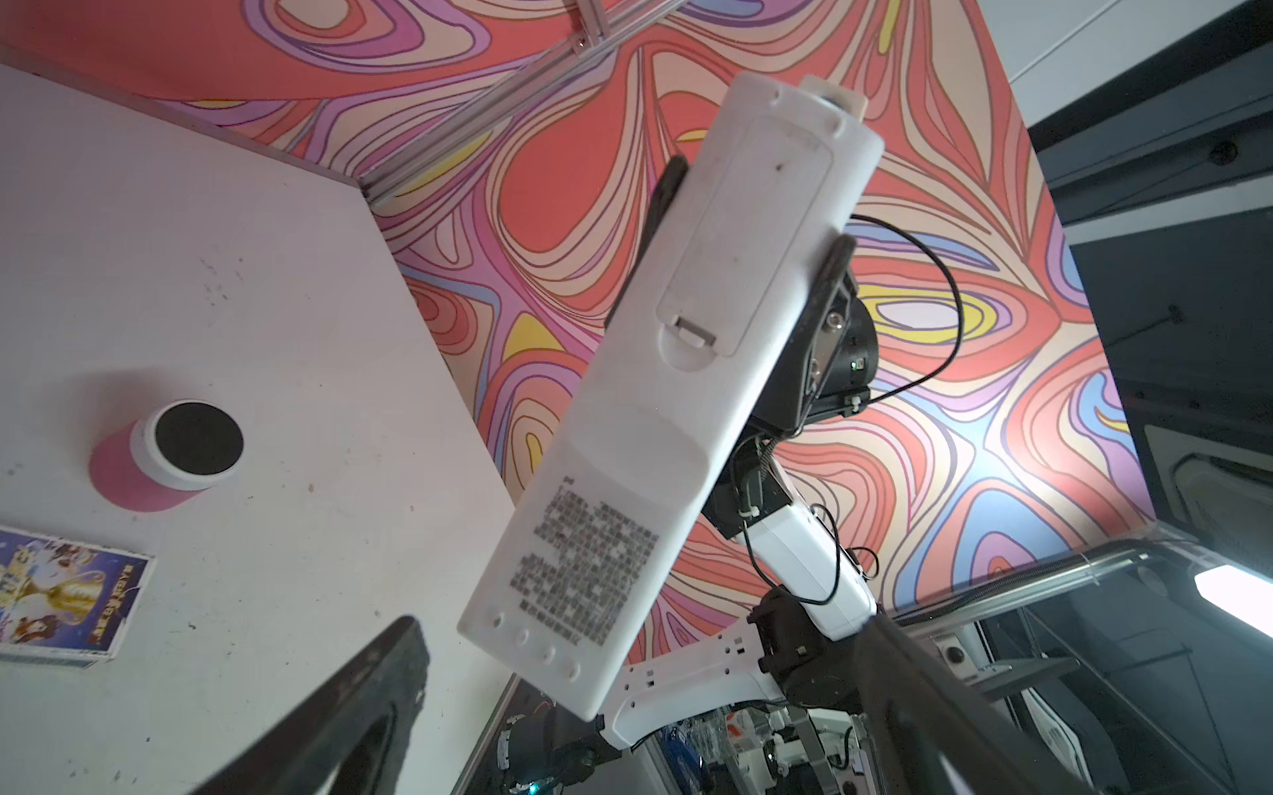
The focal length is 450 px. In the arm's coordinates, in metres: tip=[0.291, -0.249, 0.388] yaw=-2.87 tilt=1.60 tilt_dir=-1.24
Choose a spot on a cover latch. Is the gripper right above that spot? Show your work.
Cover latch: pixel (691, 333)
Going straight down, the gripper lands: below the picture
Offset right in the picture ≈ -0.035 m
Offset up in the picture ≈ 0.056 m
Picture right, in the arm's axes = (cos(yaw), sin(yaw)) = (cos(-2.87), sin(-2.87)) = (-0.963, -0.268)
Picture up, in the arm's axes = (-sin(yaw), cos(yaw)) = (0.268, -0.963)
Move = offset right × picture right + offset up × picture up = -0.035 × (-0.963, -0.268) + 0.056 × (0.268, -0.963) = (0.049, -0.045) m
Target = tip + move = (0.291, -0.249) + (0.049, -0.045) = (0.340, -0.294) m
Distance to move = √(0.049² + (-0.045)²) = 0.067 m
Lined up (within 0.02 m)? 0.067 ≥ 0.02, so no
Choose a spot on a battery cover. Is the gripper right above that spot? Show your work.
Battery cover: pixel (744, 227)
Going straight down, the gripper lands: below the picture
Offset right in the picture ≈ -0.051 m
Offset up in the picture ≈ 0.066 m
Picture right, in the arm's axes = (cos(yaw), sin(yaw)) = (cos(-2.87), sin(-2.87)) = (-0.963, -0.268)
Picture up, in the arm's axes = (-sin(yaw), cos(yaw)) = (0.268, -0.963)
Move = offset right × picture right + offset up × picture up = -0.051 × (-0.963, -0.268) + 0.066 × (0.268, -0.963) = (0.067, -0.050) m
Target = tip + move = (0.291, -0.249) + (0.067, -0.050) = (0.358, -0.299) m
Distance to move = √(0.067² + (-0.050)²) = 0.084 m
Lined up (within 0.02 m)? 0.084 ≥ 0.02, so no
